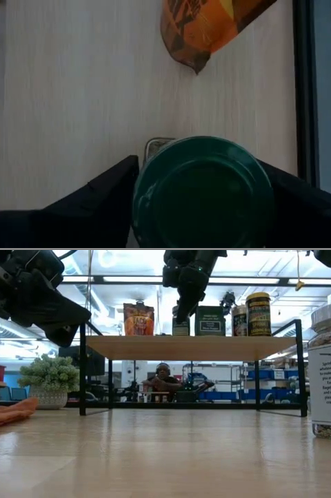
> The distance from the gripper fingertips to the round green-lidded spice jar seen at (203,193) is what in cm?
3.9
